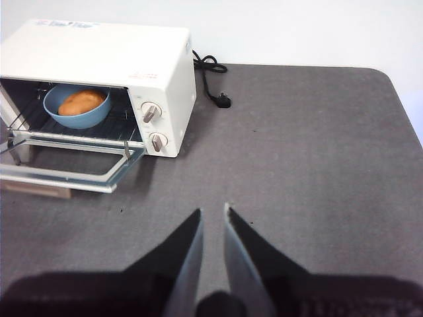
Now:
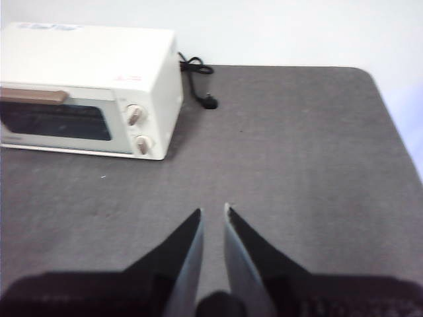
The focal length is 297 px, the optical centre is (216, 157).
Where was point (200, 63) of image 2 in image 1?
[214, 61]
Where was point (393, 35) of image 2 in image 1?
[412, 36]
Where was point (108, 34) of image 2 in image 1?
[125, 31]
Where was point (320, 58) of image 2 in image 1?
[337, 58]
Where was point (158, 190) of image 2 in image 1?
[171, 188]
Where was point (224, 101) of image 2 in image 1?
[238, 100]
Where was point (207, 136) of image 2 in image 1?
[220, 135]
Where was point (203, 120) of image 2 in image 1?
[216, 119]
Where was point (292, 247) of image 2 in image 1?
[305, 249]
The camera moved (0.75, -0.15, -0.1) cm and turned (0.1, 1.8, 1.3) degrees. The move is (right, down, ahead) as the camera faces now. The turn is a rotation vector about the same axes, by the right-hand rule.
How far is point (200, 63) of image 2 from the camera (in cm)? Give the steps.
Match in image 1: (214, 61)
Lens distortion: small
Without the rotation = (214, 61) rotated by (-0.1, -1.8, -1.3) degrees = (202, 62)
Shift in x = 202 - 200 = 2 px, too small to triangulate
Depth by eye ~ 88.7 cm
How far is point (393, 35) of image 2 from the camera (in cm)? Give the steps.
Match in image 1: (412, 36)
Lens distortion: small
Without the rotation = (412, 36) rotated by (-0.1, -1.8, -1.3) degrees = (396, 35)
Shift in x = 396 - 393 = 3 px, too small to triangulate
Depth by eye ~ 80.6 cm
